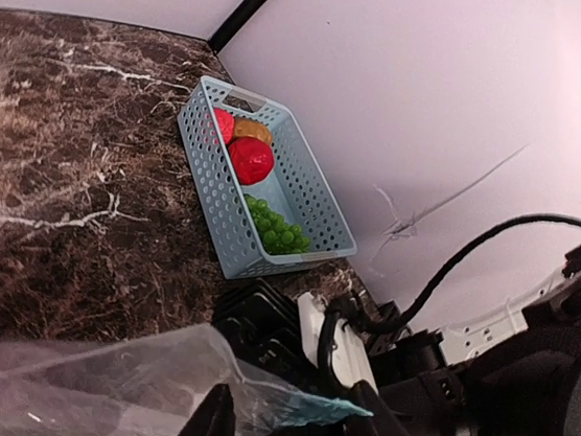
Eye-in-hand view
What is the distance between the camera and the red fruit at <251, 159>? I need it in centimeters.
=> The red fruit at <251, 159> appears at a camera distance of 49.8 centimeters.
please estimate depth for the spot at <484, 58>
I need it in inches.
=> The spot at <484, 58> appears at a camera distance of 21.0 inches.
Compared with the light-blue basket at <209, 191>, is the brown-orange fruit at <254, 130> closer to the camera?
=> nope
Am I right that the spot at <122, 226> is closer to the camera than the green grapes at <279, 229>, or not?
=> yep
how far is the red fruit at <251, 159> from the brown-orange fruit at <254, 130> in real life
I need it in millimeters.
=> distance from the brown-orange fruit at <254, 130> to the red fruit at <251, 159> is roughly 81 millimeters
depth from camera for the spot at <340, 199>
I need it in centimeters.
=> The spot at <340, 199> is at a depth of 73.9 centimeters.
